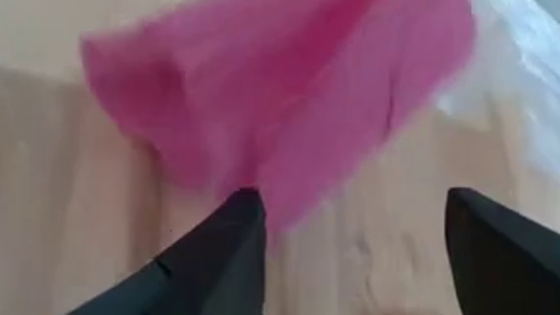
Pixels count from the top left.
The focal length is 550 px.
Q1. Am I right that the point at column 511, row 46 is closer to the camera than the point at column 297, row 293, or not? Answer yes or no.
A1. No.

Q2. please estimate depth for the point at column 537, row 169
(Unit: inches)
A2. The point at column 537, row 169 sits about 10.1 in away.

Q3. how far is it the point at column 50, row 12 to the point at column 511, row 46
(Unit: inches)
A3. Straight line: 8.9 in.

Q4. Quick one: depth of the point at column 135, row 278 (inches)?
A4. The point at column 135, row 278 sits about 2.8 in away.

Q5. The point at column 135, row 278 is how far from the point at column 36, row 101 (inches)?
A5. Straight line: 3.9 in.

